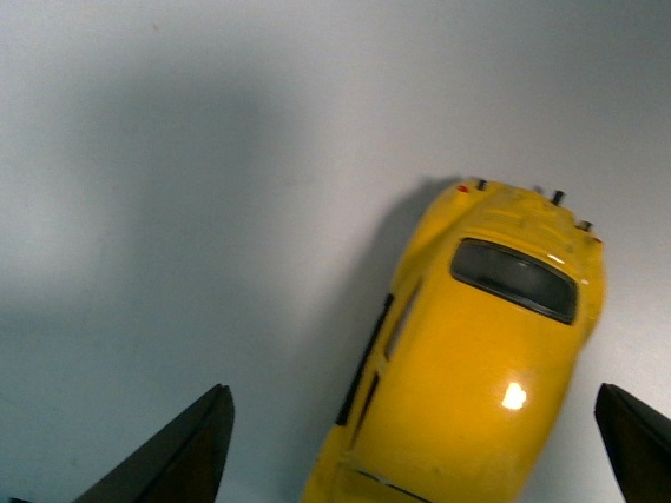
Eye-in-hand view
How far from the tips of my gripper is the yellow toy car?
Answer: approx 1.5 cm
